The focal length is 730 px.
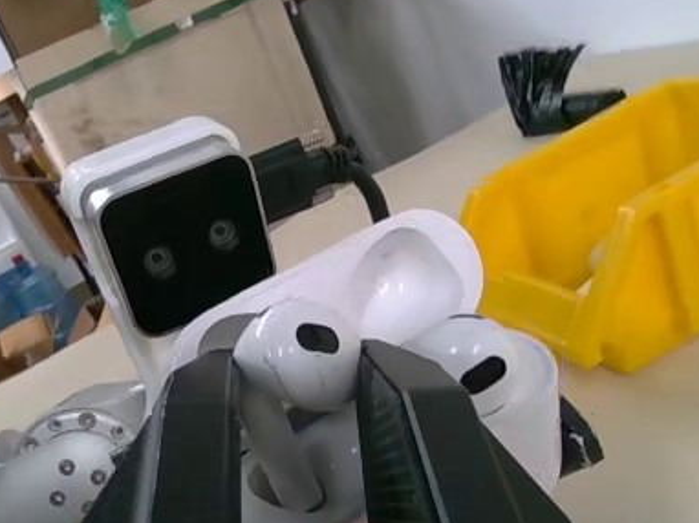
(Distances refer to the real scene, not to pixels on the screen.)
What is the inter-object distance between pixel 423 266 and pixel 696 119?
388 mm

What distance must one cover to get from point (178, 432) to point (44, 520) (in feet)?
0.674

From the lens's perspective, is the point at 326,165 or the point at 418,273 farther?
the point at 326,165

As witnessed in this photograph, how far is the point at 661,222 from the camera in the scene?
0.320 meters

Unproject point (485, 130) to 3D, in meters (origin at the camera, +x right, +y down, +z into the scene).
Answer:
(0.148, -0.143, 0.840)

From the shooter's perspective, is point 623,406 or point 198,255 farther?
point 623,406

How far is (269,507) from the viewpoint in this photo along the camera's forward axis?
10.3cm

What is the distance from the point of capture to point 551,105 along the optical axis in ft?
2.393

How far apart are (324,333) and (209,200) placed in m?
0.096

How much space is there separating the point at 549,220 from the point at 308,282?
13.29 inches

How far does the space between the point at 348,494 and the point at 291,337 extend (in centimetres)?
2.6

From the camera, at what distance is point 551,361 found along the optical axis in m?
0.117

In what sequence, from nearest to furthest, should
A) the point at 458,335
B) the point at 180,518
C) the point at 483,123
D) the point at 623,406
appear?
the point at 180,518, the point at 458,335, the point at 623,406, the point at 483,123

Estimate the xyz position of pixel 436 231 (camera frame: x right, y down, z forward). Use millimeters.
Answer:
(15, -5, 128)

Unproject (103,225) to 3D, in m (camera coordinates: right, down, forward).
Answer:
(-0.060, -0.009, 0.173)

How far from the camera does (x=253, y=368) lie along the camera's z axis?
94 millimetres

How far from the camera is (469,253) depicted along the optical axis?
129 millimetres

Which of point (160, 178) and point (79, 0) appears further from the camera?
point (79, 0)

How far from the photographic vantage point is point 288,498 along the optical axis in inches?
4.01

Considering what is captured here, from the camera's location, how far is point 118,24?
104.4 cm

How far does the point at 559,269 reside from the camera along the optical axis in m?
0.439

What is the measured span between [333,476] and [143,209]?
9.8 centimetres

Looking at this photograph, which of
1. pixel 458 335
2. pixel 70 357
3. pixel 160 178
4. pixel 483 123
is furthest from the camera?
pixel 483 123
